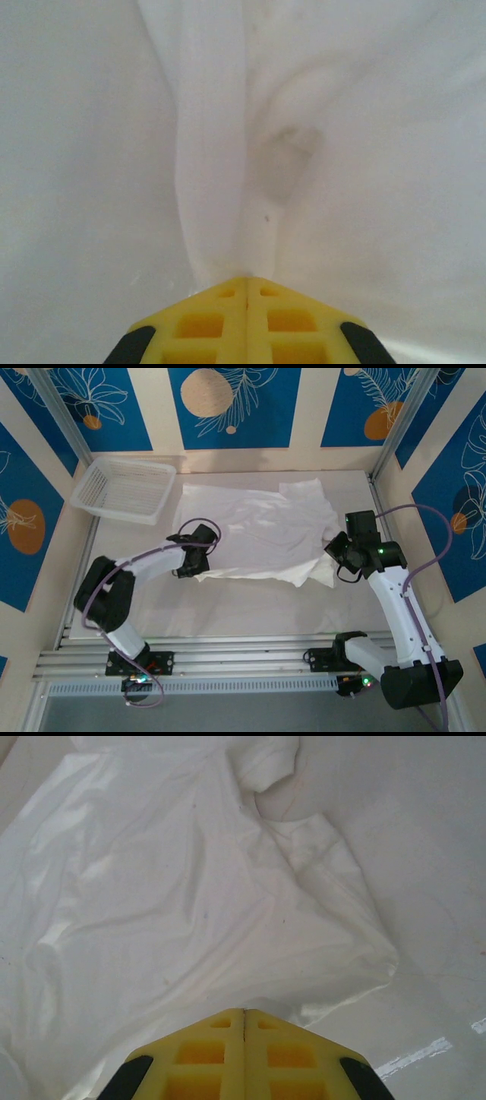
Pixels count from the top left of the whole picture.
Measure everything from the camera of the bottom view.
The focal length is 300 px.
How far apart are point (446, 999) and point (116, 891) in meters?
0.365

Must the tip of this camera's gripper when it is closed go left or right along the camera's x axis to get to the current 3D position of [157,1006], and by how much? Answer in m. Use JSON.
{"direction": "left", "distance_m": 0.101}

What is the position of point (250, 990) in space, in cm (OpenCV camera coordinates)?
(0.9, 7.4, 30.5)

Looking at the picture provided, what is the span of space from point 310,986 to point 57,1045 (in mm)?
384

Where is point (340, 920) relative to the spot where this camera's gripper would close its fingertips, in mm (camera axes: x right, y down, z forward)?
(88, -32, 175)

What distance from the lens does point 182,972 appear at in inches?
13.28

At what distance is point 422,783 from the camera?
24.0 centimetres

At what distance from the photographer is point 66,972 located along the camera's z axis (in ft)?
1.372

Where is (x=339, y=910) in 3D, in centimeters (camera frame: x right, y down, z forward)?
(8.9, -0.7, 26.9)

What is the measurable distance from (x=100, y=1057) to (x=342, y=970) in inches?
13.26

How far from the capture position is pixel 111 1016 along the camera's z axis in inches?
15.08

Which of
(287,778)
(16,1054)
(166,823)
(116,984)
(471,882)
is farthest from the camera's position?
(16,1054)

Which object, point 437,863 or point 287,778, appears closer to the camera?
point 437,863

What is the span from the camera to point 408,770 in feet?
0.799

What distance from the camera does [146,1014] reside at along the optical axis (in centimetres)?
35.9

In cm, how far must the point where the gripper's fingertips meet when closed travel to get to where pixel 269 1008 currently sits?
21.1

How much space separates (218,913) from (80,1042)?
28.2cm

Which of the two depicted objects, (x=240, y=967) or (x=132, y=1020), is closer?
(x=240, y=967)

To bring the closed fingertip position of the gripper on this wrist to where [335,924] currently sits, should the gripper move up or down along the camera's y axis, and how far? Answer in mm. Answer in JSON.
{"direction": "up", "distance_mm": 28}

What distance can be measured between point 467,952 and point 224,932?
0.213 meters

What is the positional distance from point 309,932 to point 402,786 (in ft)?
0.479

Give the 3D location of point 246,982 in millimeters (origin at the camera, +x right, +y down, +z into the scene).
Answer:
(5, 66, 307)

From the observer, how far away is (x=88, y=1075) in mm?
405

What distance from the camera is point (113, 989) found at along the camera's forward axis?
0.381 metres

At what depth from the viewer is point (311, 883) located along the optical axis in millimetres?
278

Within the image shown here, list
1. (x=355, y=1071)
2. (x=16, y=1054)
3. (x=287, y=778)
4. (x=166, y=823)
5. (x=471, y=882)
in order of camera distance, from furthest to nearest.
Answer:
(x=16, y=1054), (x=166, y=823), (x=287, y=778), (x=471, y=882), (x=355, y=1071)

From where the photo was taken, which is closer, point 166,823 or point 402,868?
point 402,868
